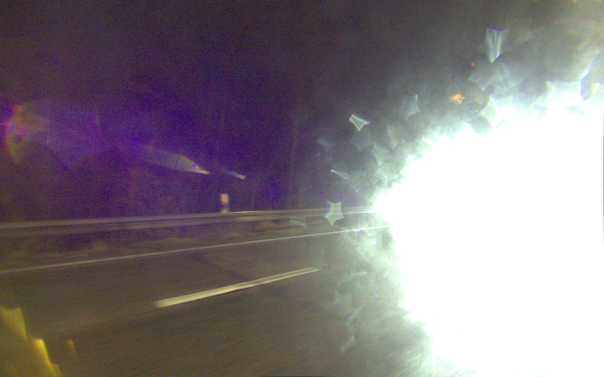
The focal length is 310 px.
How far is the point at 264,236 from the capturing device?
30.3 ft

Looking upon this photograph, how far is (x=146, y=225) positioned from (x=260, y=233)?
3362 millimetres

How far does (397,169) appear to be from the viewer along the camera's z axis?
24925 millimetres

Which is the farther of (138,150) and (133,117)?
(133,117)

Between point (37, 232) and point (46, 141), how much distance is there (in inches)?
197

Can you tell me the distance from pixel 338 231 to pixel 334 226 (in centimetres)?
34

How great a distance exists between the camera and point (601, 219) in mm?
15741

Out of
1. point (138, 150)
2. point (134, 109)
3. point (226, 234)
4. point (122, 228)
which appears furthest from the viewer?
point (134, 109)

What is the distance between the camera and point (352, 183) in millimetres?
19861

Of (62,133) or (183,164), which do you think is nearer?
(62,133)

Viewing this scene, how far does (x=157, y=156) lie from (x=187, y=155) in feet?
5.18

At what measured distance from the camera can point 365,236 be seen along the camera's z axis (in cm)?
988

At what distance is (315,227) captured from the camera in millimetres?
11056

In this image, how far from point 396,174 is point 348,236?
14377mm

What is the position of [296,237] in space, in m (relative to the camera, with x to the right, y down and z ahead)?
(-0.06, 1.60, 9.87)

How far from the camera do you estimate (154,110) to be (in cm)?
1699

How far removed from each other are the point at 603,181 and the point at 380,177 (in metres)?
67.8

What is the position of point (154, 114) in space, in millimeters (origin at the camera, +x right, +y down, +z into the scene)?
(-7645, -3619, 16668)

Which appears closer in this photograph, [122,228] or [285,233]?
[122,228]

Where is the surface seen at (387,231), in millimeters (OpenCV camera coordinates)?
(3176, 1591, 11036)

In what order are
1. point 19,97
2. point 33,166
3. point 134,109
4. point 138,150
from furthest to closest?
point 134,109, point 138,150, point 19,97, point 33,166

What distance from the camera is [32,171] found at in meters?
9.66

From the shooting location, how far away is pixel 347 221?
1294 cm
